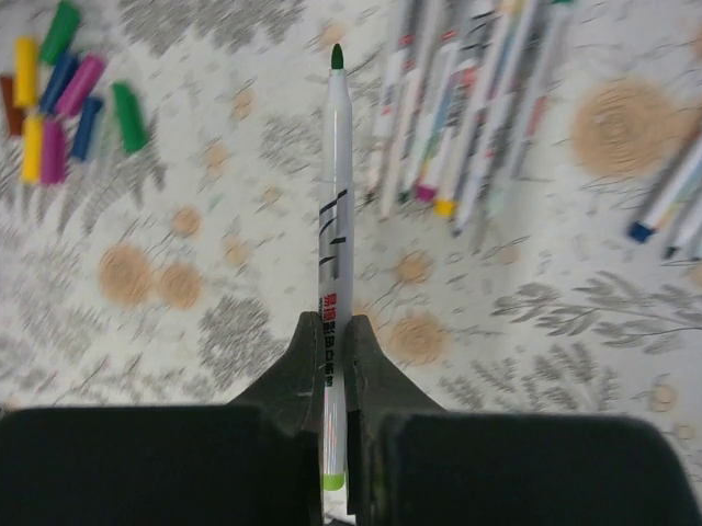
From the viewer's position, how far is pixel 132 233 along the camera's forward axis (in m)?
0.29

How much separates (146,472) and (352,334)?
9.1 cm

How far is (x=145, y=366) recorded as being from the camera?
298mm

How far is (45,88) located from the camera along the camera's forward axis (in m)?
0.30

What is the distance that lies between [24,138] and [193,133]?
0.13 m

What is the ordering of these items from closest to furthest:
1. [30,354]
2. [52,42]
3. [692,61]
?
[692,61], [52,42], [30,354]

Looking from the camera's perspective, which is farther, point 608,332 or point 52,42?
point 52,42

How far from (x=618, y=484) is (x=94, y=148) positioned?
1.093 feet

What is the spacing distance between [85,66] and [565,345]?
1.037 ft

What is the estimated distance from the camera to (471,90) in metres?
0.23

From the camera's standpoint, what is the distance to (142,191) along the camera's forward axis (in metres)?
0.29

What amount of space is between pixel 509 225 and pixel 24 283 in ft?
1.03

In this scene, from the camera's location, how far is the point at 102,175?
297 mm

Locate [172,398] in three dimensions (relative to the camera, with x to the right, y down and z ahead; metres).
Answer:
(-0.112, 0.085, 0.295)

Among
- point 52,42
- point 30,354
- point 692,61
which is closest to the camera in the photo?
point 692,61

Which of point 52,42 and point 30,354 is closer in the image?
point 52,42

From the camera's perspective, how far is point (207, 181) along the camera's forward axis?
279 mm

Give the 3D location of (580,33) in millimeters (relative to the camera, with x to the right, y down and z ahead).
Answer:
(109, -109, 227)

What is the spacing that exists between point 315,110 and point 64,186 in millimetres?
177

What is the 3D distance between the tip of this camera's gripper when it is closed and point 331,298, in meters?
0.02

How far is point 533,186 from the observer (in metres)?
0.24

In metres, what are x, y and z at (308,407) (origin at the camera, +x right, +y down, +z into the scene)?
(-0.007, 0.024, 0.078)

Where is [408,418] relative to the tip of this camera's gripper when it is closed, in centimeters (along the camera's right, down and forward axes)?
(0.8, -0.9, -11.5)

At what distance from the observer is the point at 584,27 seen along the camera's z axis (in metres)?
0.23

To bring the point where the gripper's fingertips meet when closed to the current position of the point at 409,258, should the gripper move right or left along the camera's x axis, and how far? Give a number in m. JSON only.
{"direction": "right", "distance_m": 0.035}

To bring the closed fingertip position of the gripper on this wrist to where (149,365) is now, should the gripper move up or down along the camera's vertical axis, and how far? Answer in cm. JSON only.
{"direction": "down", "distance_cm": 4.5}

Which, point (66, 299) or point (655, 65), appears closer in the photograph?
point (655, 65)
